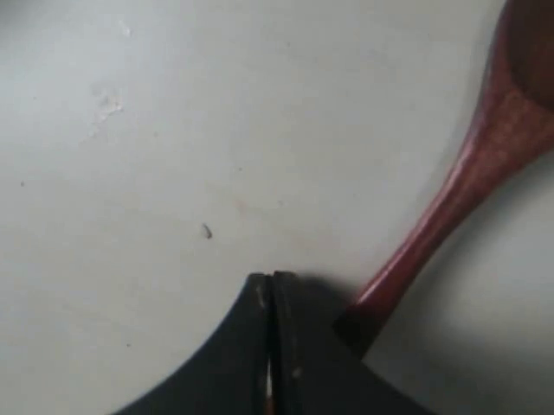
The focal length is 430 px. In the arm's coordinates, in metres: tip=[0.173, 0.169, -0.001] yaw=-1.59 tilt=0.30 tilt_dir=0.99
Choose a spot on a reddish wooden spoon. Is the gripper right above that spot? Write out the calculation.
Reddish wooden spoon: pixel (511, 133)
Where the gripper would land: (280, 290)
Offset right in the image ~ 0.055 m
Offset up in the image ~ 0.050 m
Image right, in the arm's axes = (cos(yaw), sin(yaw)) = (cos(-1.59), sin(-1.59)) = (-0.019, -1.000)
Image up, in the arm's axes = (-sin(yaw), cos(yaw)) = (1.000, -0.019)
Move = offset right * image right + offset up * image up = 0.055 * (-0.019, -1.000) + 0.050 * (1.000, -0.019) = (0.049, -0.056) m
Target = tip + move = (0.173, 0.169) + (0.049, -0.056) = (0.222, 0.113) m
Length of the move = sqrt(0.049**2 + (-0.056)**2) = 0.074 m
Lined up (within 0.02 m)? 0.074 >= 0.02, so no
